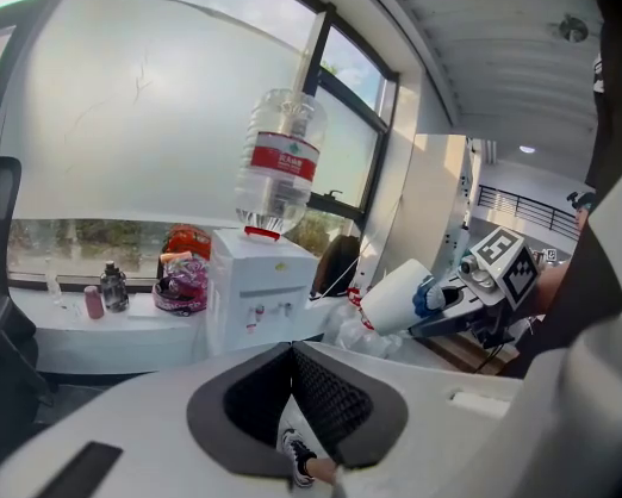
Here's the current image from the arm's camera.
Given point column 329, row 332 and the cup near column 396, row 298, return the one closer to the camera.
the cup near column 396, row 298
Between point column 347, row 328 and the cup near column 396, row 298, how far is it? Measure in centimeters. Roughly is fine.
~95 centimeters
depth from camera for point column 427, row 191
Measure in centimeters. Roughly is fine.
~126 centimeters
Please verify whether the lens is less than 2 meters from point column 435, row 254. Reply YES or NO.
YES
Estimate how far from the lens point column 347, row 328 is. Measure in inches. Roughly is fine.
~41 inches
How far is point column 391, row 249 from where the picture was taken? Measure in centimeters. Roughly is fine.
~147 centimeters
